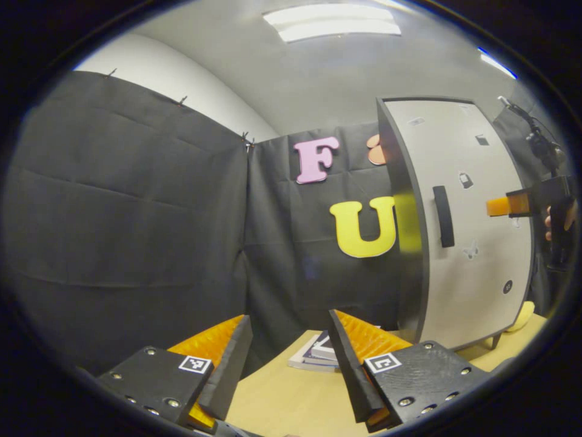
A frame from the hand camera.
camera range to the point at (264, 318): 96.0 centimetres
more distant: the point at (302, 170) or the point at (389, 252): the point at (302, 170)
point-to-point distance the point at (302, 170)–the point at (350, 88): 176.5 centimetres
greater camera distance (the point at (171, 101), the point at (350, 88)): the point at (350, 88)
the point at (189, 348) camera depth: 7.8 centimetres
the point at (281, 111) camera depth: 237.5 centimetres
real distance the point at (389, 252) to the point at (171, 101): 147.4 centimetres
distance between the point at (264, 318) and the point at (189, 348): 104.9 centimetres
